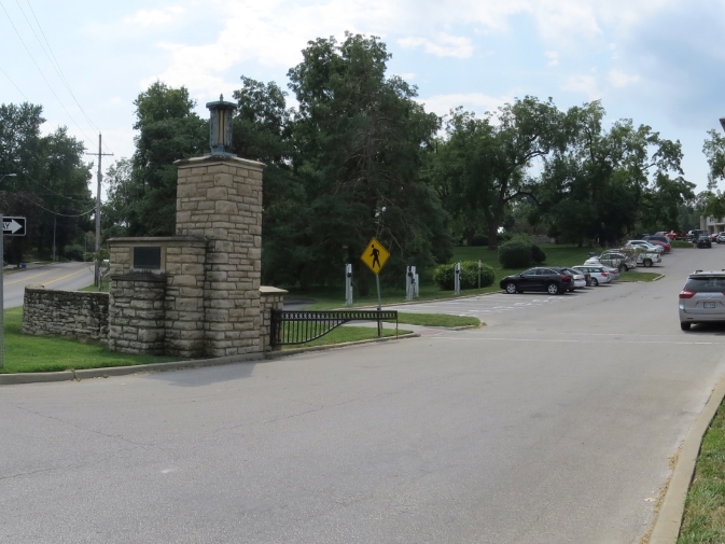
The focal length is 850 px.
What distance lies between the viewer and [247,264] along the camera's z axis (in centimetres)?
1564

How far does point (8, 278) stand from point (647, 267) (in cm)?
4701

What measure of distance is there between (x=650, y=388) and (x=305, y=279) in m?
38.1

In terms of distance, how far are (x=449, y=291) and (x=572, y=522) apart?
4145cm

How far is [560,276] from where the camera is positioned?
140ft

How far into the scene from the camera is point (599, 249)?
7464cm

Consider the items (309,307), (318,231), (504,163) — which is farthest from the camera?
(504,163)

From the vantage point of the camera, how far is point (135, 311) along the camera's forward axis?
15507 mm

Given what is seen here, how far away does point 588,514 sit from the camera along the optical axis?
5.97m

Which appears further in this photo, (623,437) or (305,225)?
(305,225)

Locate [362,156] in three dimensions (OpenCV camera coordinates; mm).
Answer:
(11, -6143, 45229)

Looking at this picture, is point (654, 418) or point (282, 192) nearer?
point (654, 418)

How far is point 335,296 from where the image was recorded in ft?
161

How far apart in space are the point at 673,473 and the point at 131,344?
11077mm

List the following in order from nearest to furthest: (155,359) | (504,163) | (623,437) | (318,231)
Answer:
1. (623,437)
2. (155,359)
3. (318,231)
4. (504,163)

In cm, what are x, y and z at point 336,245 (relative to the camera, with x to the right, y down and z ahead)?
(-140, -148, 4655)

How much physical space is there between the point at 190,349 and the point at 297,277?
34.1m

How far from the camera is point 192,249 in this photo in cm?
1525

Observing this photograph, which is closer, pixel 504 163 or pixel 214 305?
pixel 214 305

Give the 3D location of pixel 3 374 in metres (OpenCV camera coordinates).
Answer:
(-5.15, 1.47, 12.58)

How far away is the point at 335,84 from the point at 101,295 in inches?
1243

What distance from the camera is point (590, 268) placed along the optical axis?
48.1 m

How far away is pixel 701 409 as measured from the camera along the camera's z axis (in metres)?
9.95
